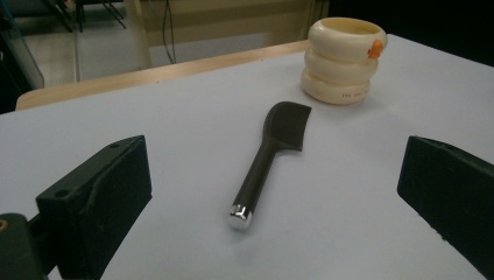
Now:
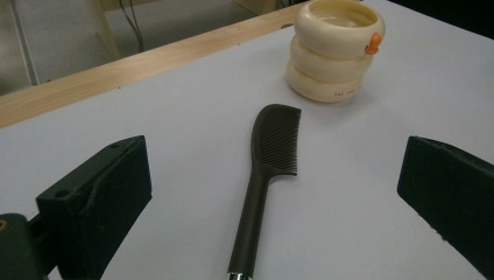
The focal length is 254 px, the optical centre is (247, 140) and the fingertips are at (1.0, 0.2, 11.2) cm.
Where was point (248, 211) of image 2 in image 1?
[254, 166]
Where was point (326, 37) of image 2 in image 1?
[335, 43]
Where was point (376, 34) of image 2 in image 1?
[378, 41]
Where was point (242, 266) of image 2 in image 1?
[246, 201]
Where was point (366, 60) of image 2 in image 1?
[370, 65]
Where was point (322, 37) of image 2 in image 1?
[331, 43]
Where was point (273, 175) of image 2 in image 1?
[280, 149]
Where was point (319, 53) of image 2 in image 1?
[329, 56]
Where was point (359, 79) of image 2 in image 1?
[365, 84]
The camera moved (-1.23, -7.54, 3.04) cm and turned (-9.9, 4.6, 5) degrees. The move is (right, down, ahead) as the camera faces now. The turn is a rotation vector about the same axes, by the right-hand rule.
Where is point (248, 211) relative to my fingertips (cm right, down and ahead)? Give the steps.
Match in image 1: (254, 166)
Lens distortion: small
With the camera's turn undone = (254, 166) rotated by (9.9, -4.6, -5) degrees = (234, 122)
Parallax in y = 122 − 211 = -89 px
Pixels from centre = 122 − 140 = -18 px
Depth = (focal length × move down − pixels from centre × move ahead) ÷ parallax = (254 × (-7.54) − (-18) × 3.04) ÷ (-89) = (-1915.16 − (-54.72)) ÷ (-89) = -1860.44 ÷ (-89) = 20.9 cm
Right of the camera = (x − centre x) × depth ÷ focal length = (248 − 247) × 20.9 ÷ 254 = 0.1 cm
Down from the camera = (y − centre y) × depth ÷ focal length = (211 − 140) × 20.9 ÷ 254 = 5.8 cm
Offset = (right, down, depth) − fingertips = (0.1, 5.8, 20.9) − (1.0, 0.2, 11.2) = (-0.9, 5.6, 9.7) cm
Between the fingers? no
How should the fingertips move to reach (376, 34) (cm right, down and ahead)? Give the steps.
Match in image 1: (378, 41)
Lens distortion: small
With the camera's turn undone = (378, 41) rotated by (9.9, -4.6, -5) degrees = (352, -20)
Parallax in y = -20 − 34 = -54 px
Pixels from centre = -20 − 140 = -160 px
Depth = (focal length × move down − pixels from centre × move ahead) ÷ parallax = (254 × (-7.54) − (-160) × 3.04) ÷ (-54) = (-1915.16 − (-486.4)) ÷ (-54) = -1428.76 ÷ (-54) = 26.5 cm
Right of the camera ≈ 13.7 cm
Down from the camera ≈ -11.2 cm
Offset = (right, down, depth) − fingertips = (13.7, -11.2, 26.5) − (1.0, 0.2, 11.2) = (12.7, -11.4, 15.3) cm
Between the fingers? no
